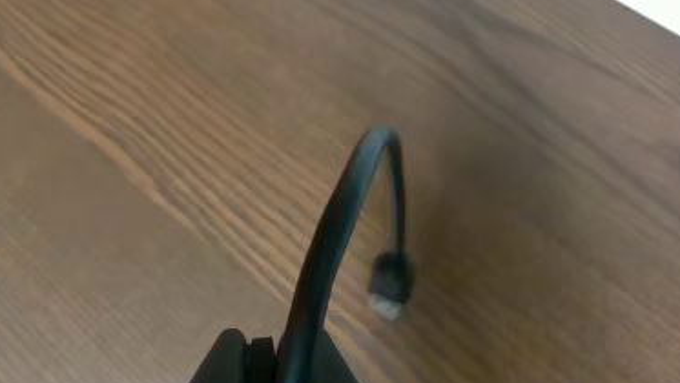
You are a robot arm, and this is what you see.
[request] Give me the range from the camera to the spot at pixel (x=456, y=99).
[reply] I'd say 434mm.
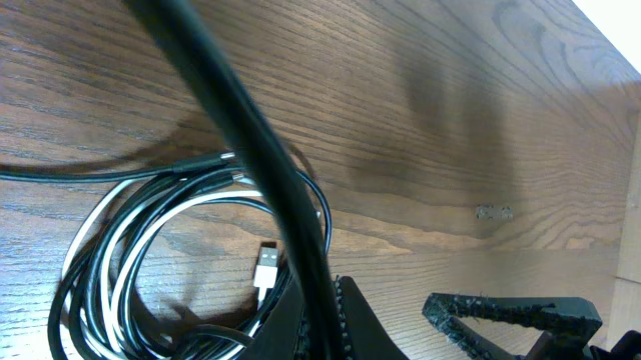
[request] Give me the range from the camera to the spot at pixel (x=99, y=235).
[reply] I'd say 167mm.
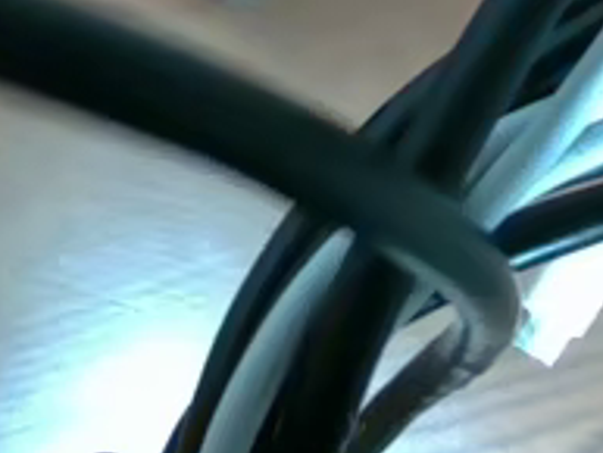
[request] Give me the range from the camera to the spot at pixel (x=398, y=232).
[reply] I'd say 84mm.
